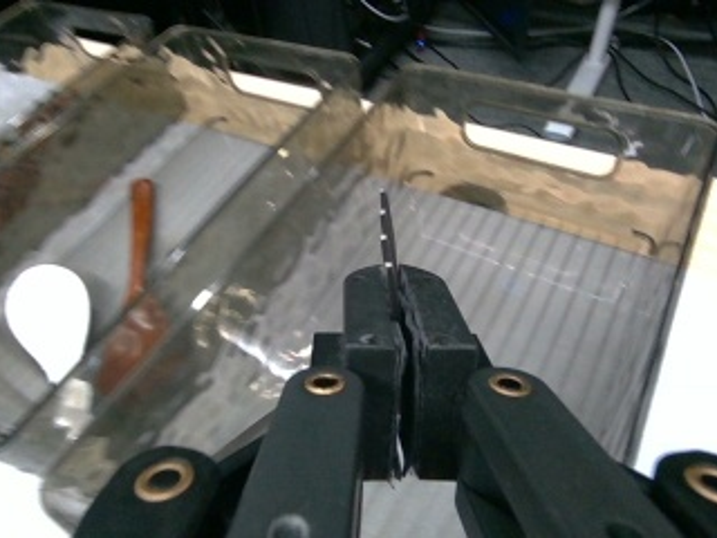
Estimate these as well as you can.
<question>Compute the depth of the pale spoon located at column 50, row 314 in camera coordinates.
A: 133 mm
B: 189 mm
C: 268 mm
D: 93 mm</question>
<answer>C</answer>
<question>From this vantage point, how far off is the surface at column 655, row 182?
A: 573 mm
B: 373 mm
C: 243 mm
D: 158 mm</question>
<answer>C</answer>
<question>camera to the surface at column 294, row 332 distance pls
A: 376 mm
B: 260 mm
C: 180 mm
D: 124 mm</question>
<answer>B</answer>
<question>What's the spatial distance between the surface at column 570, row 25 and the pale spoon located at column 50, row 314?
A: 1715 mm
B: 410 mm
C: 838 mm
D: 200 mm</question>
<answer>A</answer>
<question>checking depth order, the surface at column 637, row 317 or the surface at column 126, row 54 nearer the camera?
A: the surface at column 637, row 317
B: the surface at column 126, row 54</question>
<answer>A</answer>
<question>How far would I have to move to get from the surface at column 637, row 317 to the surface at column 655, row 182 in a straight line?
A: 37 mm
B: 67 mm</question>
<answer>B</answer>
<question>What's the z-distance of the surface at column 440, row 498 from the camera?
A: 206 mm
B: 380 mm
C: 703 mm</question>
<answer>A</answer>
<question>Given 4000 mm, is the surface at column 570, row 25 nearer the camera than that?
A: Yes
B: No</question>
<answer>A</answer>
